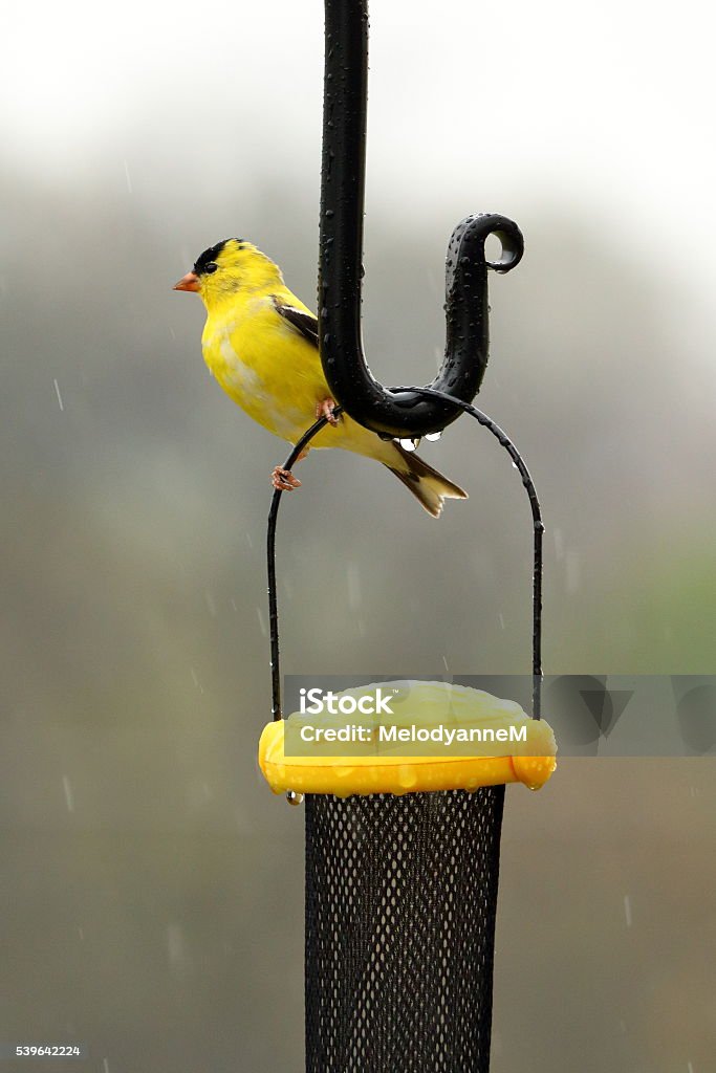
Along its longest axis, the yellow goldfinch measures 12.7 centimeters.
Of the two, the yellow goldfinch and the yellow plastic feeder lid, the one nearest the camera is the yellow plastic feeder lid.
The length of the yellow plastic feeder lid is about 9.1 centimeters.
